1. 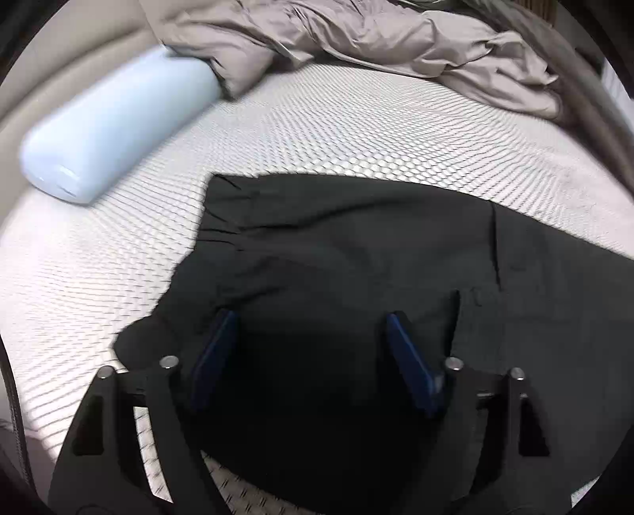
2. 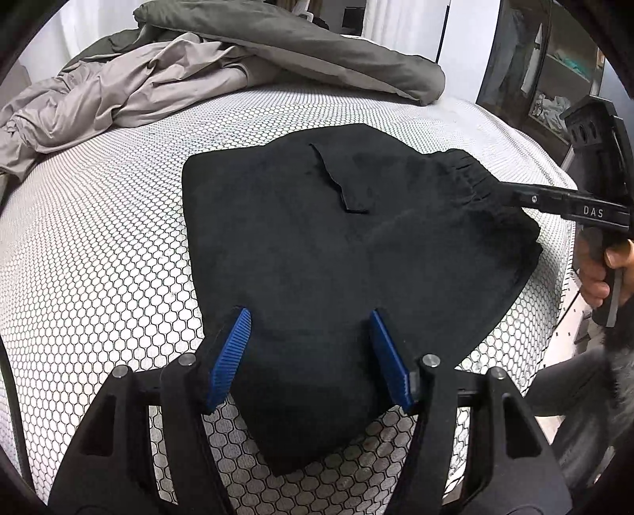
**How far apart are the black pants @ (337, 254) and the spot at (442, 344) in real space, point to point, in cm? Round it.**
~10cm

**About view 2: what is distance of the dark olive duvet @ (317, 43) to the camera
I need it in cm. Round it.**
~43cm

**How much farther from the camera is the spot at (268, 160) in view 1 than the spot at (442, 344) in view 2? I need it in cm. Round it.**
13cm

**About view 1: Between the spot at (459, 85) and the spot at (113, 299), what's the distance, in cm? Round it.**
~69cm

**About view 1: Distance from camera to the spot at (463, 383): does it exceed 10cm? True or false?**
false

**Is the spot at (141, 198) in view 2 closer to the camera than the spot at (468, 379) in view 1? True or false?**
false

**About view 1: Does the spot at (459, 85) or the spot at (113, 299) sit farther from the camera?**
the spot at (459, 85)

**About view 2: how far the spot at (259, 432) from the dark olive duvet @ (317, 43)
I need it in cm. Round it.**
~69cm

